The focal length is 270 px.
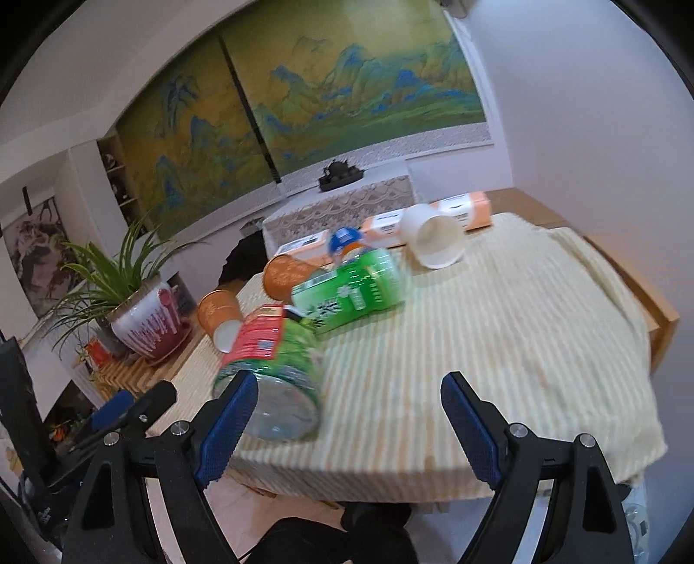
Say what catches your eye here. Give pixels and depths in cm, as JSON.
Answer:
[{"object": "red label", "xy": [259, 337], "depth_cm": 19.7}, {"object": "white cup", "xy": [434, 239], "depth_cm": 32.8}, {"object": "blue can", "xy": [345, 239], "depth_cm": 37.6}]

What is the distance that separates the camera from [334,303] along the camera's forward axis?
0.286 meters

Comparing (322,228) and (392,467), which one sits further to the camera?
(322,228)

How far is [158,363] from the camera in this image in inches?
17.88

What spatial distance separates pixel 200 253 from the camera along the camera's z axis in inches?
87.19

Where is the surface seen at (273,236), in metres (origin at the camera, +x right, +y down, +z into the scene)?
(-0.362, -0.310, 1.247)

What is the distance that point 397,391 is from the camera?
0.212 meters

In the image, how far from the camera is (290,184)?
5.790 feet

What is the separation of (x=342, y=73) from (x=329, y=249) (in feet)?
5.244

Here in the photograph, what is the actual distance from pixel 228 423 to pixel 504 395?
7.30 inches

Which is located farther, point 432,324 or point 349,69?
point 349,69

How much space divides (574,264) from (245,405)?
0.385m

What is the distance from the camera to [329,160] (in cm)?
163.7

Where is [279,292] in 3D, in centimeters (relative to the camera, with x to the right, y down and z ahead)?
(-9.9, -1.1, 37.6)

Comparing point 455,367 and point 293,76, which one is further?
point 293,76

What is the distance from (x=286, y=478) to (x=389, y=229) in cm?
38.3

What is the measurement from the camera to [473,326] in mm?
241

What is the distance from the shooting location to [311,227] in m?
1.186
